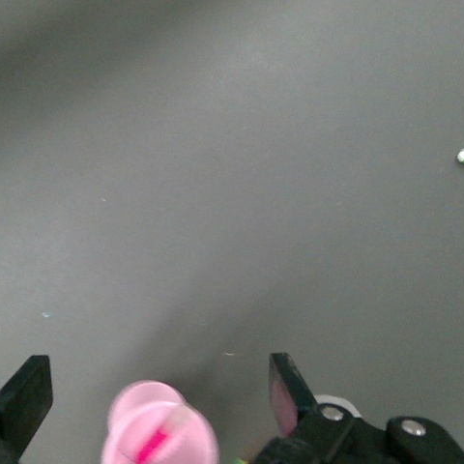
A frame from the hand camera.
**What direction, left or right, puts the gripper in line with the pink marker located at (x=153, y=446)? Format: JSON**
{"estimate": "left"}

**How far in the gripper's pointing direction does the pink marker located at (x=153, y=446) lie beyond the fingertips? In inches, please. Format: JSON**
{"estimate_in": 5.8}

